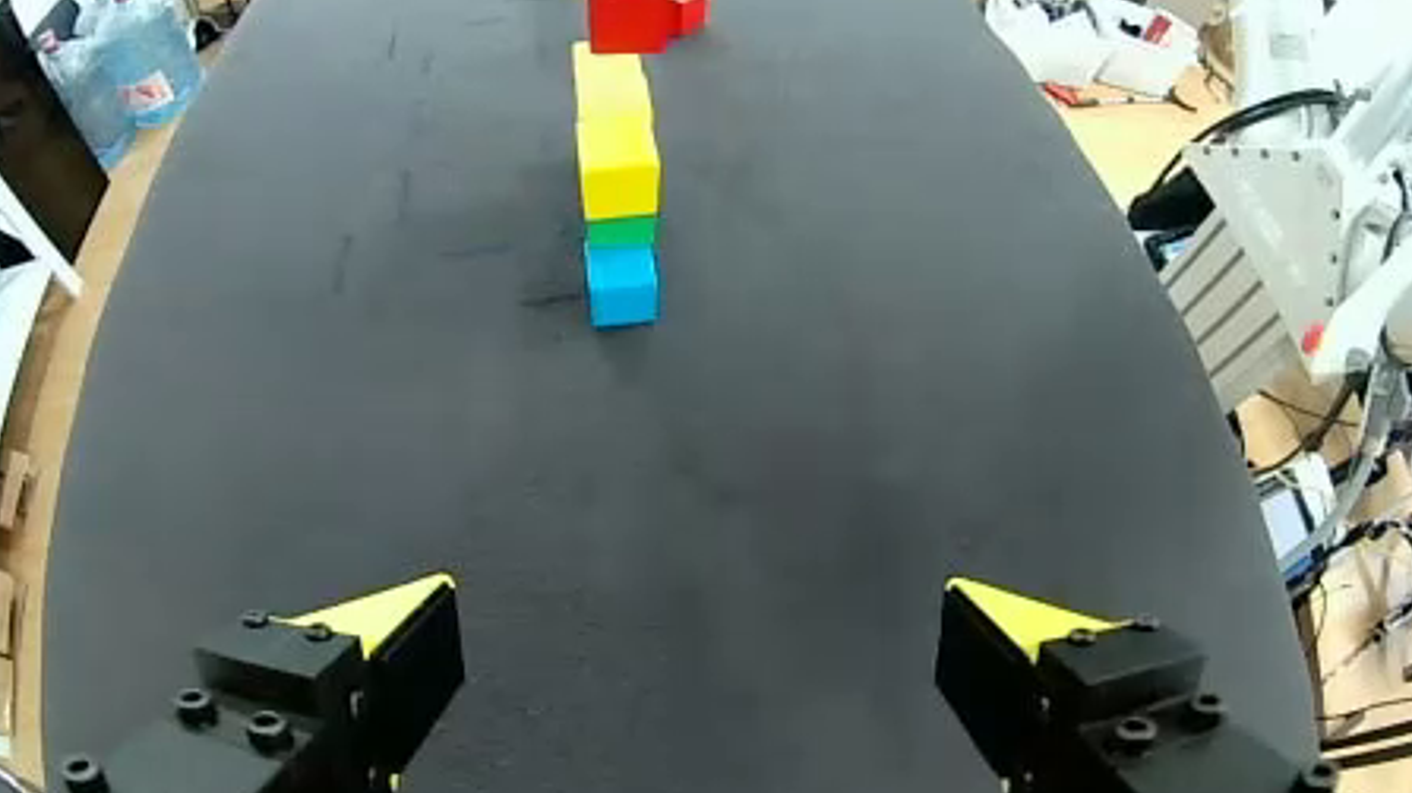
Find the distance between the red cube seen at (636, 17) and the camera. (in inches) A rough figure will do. 9 inches
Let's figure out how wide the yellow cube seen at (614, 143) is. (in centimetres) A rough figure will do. 3 centimetres
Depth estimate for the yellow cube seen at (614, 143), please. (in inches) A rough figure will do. 10 inches
